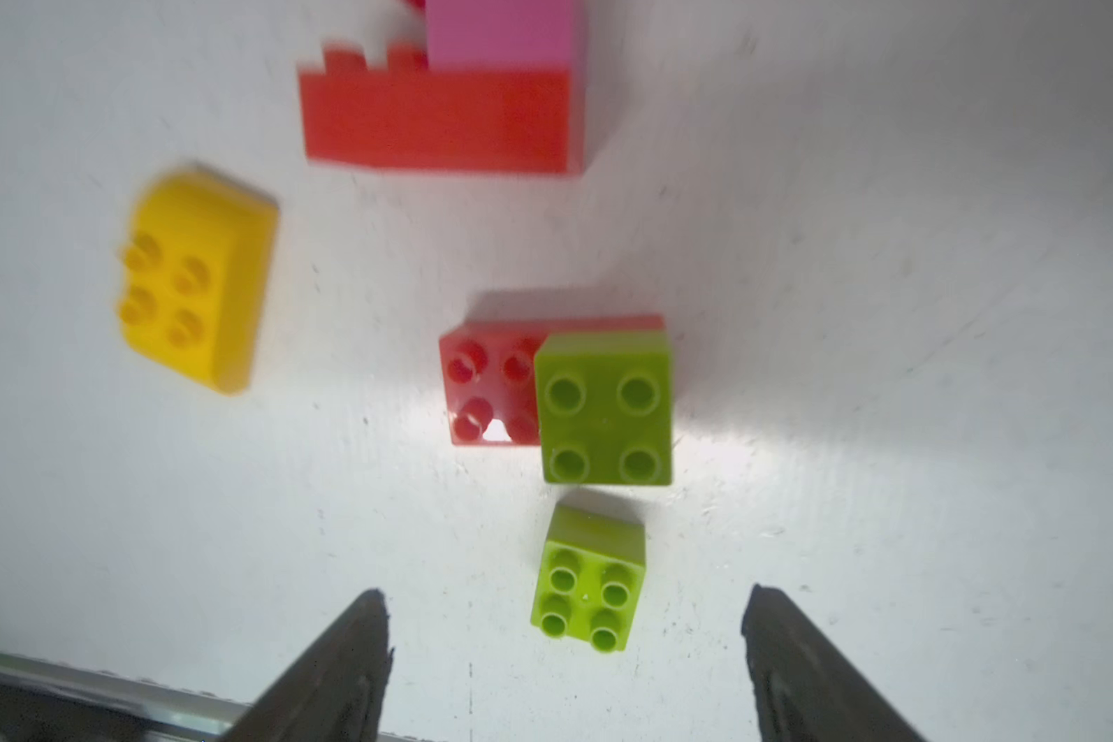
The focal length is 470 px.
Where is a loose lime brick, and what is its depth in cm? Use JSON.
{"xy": [590, 581], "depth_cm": 14.4}
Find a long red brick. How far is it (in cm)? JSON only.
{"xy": [493, 381], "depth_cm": 13.0}
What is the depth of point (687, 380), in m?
0.140
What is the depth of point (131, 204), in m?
0.153
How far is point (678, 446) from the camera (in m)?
0.146
